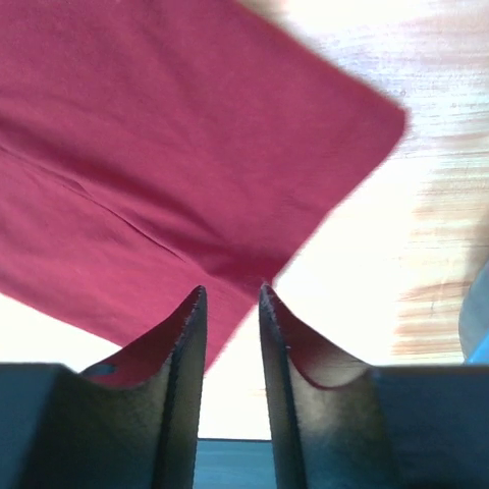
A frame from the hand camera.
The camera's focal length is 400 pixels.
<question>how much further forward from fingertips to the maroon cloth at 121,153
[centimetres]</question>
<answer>9.5</answer>
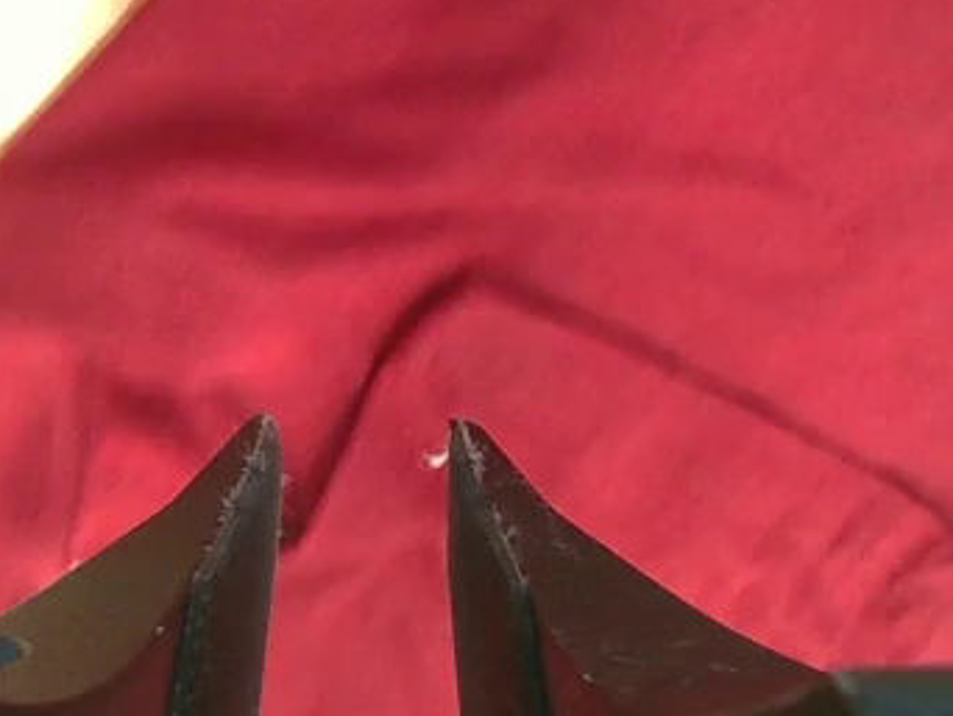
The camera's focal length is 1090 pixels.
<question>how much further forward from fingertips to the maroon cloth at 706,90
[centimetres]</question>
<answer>7.9</answer>
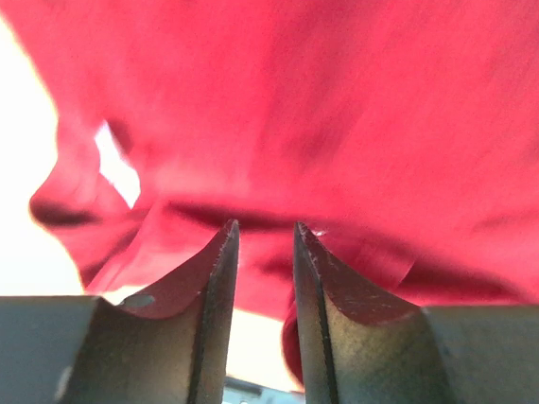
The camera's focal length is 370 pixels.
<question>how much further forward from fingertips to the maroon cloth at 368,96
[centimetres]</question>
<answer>2.0</answer>
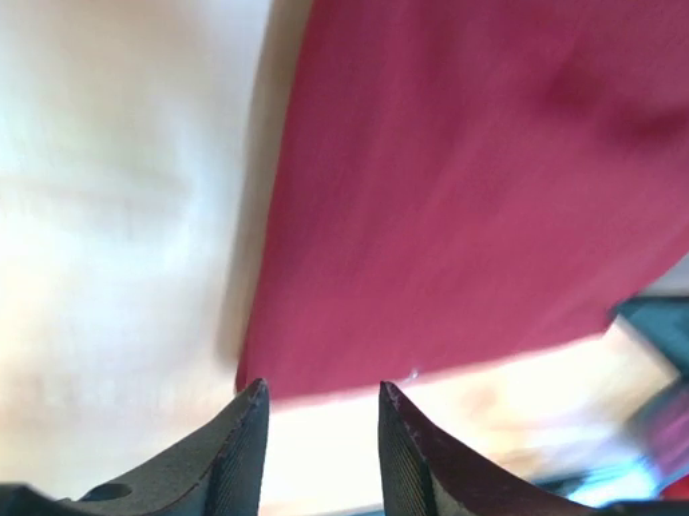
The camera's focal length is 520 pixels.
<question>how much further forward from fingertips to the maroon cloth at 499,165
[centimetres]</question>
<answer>8.9</answer>
